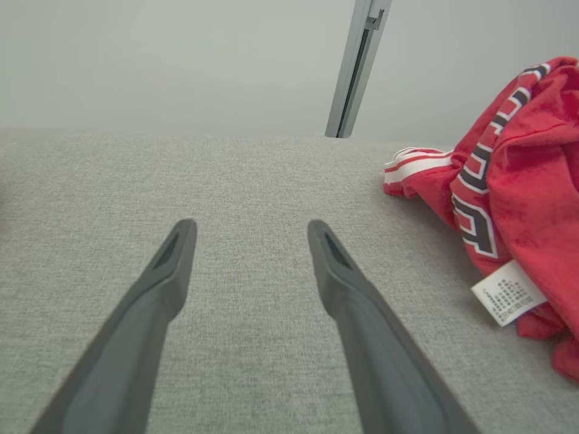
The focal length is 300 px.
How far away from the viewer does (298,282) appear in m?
0.19

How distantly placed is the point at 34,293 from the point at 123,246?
0.06m

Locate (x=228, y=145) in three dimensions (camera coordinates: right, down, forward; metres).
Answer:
(-0.073, -0.085, 0.345)

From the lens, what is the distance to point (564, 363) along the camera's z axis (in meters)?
0.16

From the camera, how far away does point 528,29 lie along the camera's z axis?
608 millimetres

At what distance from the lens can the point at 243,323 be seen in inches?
6.31

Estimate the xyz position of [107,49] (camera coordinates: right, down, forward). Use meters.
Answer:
(-0.359, -0.333, 0.532)

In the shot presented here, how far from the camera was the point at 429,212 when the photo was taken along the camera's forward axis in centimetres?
26.1

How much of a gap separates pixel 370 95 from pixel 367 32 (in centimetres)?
12.7

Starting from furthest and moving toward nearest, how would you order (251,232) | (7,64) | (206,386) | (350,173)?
(7,64), (350,173), (251,232), (206,386)

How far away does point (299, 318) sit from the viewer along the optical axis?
168mm

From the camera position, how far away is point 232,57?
0.57 metres

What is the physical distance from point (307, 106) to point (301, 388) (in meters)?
0.61

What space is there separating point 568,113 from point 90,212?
12.22 inches

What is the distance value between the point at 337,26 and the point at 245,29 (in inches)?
7.01

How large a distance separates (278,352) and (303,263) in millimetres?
63

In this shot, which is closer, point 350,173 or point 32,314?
point 32,314

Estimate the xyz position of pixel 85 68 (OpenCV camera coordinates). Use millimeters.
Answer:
(-417, -306, 549)

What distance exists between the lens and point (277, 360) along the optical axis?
149 millimetres

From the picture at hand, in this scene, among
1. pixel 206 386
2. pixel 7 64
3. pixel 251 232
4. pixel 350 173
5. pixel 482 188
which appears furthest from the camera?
pixel 7 64

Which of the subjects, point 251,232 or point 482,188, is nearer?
point 482,188

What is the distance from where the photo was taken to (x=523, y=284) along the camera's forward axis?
17.4 cm

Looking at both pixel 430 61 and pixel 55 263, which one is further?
pixel 430 61
